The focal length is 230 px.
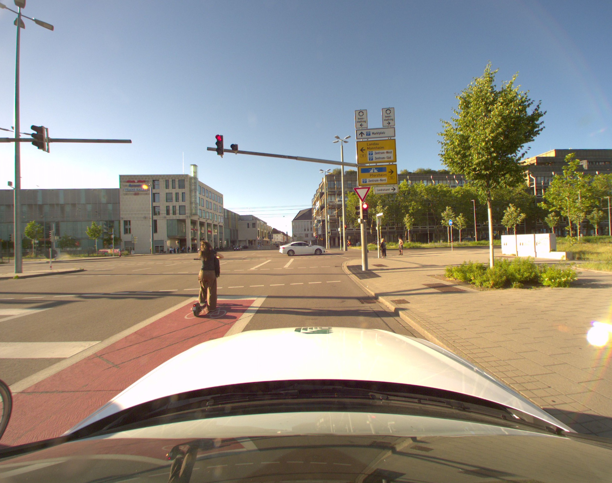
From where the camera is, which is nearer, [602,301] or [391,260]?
[602,301]

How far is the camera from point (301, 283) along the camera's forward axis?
8171 millimetres

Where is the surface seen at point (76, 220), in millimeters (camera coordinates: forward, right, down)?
(59362, -60724, -5064)

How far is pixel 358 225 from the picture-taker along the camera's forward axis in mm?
73123

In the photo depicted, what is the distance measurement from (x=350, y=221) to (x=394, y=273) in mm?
58882

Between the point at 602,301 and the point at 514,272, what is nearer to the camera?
the point at 602,301

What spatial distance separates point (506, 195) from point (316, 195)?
171 ft

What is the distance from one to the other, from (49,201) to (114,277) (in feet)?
251

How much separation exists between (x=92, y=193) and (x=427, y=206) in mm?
87919

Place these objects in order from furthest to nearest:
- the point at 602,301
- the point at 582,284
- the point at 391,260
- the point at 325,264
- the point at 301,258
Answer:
the point at 301,258 → the point at 391,260 → the point at 325,264 → the point at 582,284 → the point at 602,301

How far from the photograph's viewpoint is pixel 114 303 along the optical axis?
228 inches

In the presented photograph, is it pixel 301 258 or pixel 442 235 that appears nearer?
pixel 301 258

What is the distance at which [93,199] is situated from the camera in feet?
197

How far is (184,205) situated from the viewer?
6175 centimetres

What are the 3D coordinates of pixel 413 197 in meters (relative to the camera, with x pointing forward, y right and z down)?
(59.70, 27.00, -10.89)

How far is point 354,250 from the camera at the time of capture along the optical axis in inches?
1180

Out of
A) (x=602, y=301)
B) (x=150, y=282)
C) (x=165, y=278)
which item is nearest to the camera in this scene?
(x=602, y=301)

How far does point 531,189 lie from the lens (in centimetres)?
6966

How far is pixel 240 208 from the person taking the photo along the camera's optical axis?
3365 centimetres

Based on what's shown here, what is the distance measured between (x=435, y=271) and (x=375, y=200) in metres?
53.1

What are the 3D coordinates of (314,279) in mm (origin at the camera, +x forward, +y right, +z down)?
(9038, 166, 1539)

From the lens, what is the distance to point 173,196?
61431mm

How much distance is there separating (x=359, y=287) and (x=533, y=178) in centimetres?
9327
